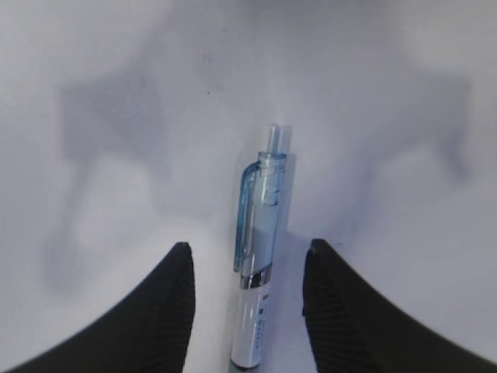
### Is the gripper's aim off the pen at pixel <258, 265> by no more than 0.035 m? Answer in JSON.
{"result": true}

